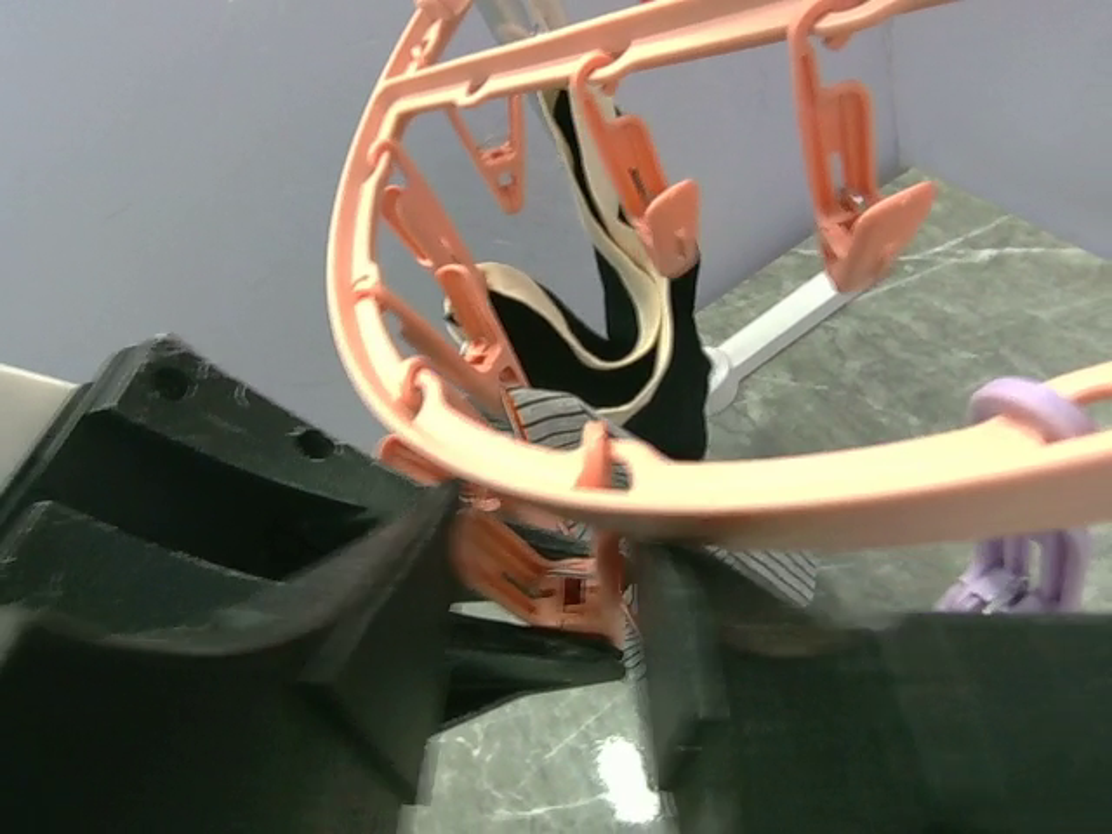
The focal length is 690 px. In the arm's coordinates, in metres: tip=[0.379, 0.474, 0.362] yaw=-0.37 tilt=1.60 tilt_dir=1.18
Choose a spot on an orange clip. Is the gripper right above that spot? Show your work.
Orange clip: pixel (504, 567)
Spot straight below the gripper: (545, 498)
Offset right in the image ~ -0.011 m
Offset up in the image ~ -0.013 m
Image right, in the arm's axes = (cos(yaw), sin(yaw)) = (cos(-0.37), sin(-0.37)) = (0.932, -0.362)
Image up, in the arm's axes = (-sin(yaw), cos(yaw)) = (0.362, 0.932)
Move = offset right * image right + offset up * image up = -0.011 * (0.932, -0.362) + (-0.013) * (0.362, 0.932) = (-0.015, -0.008) m
New position = tip + move = (0.379, 0.474) + (-0.015, -0.008) = (0.364, 0.466) m
Length of the move = sqrt((-0.015)**2 + (-0.008)**2) = 0.017 m
Lined up (within 0.02 m)? 0.017 < 0.02, so yes
